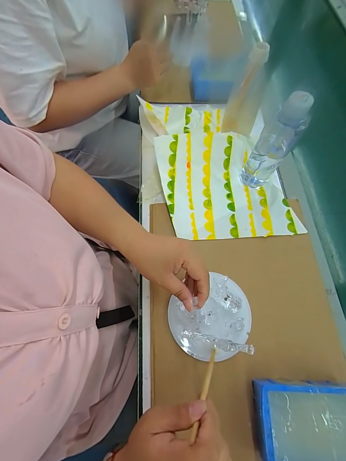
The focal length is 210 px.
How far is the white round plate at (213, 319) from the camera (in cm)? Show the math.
Edges: (215, 272), (215, 362)
Actual size ≈ 14.1 cm
Apparent size = 362 - 272 = 90 px
Distance = focal length × actual size / apparent size = 210 × 14.1 / 90 = 32.9 cm
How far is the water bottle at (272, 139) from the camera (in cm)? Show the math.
Edges: (309, 92), (246, 185)
Actual size ≈ 19.3 cm
Apparent size = √((309 - 246)² + (185 - 92)²) = 112 px
Distance = focal length × actual size / apparent size = 210 × 19.3 / 112 = 36.2 cm
